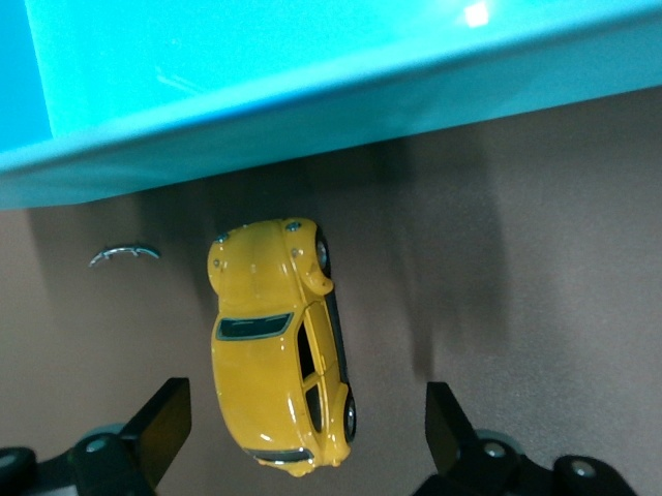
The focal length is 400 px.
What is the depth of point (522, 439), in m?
0.16
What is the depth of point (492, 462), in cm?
10.0
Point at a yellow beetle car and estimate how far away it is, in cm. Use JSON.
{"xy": [283, 392], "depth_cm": 14.1}
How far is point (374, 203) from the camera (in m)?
0.17
